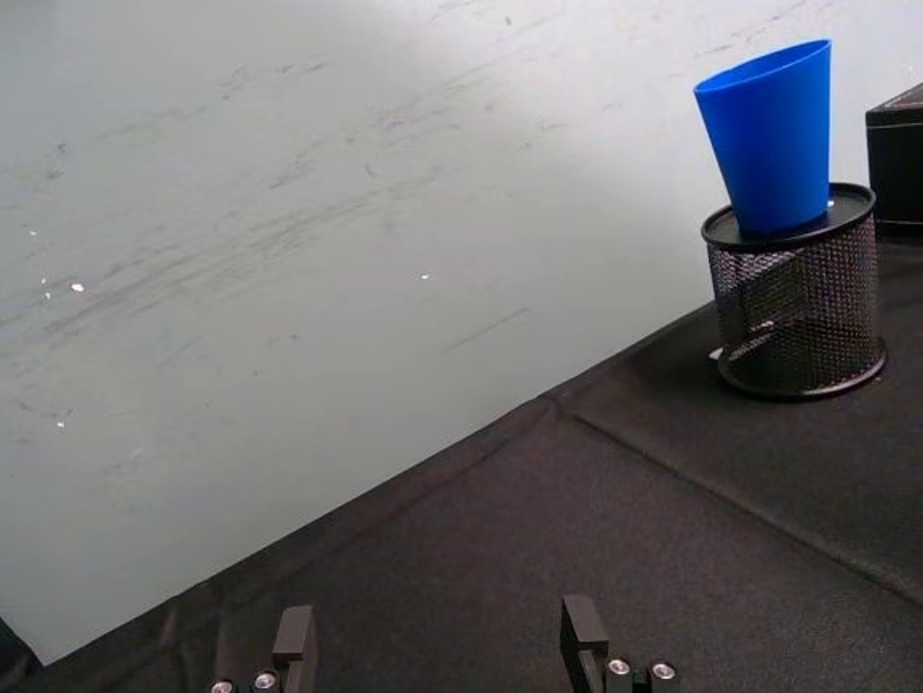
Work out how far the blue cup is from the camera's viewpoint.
Approximately 30.6 cm.

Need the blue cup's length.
9.3 cm end to end.

